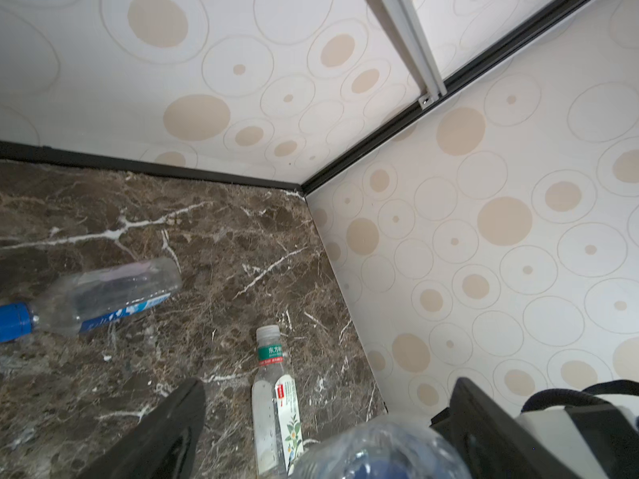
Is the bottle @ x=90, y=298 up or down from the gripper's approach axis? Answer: down
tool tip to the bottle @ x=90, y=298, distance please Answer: 308mm
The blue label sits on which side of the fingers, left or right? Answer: left
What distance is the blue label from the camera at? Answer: 316mm
